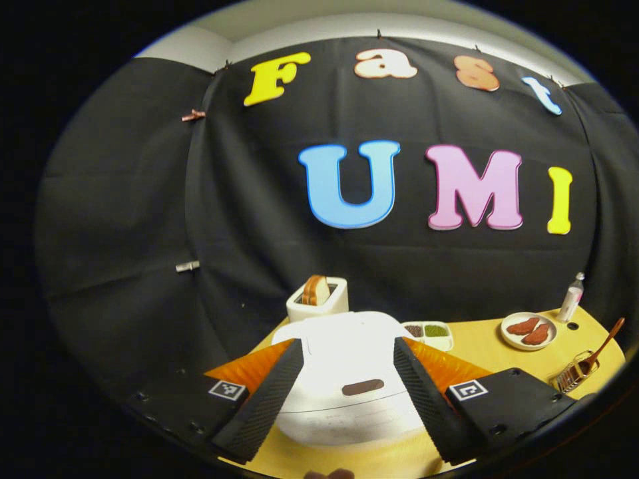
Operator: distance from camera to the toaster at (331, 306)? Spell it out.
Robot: Fifty-one centimetres
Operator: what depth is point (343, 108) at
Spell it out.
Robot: Fifty-six centimetres
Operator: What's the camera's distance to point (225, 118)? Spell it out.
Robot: Sixty-nine centimetres
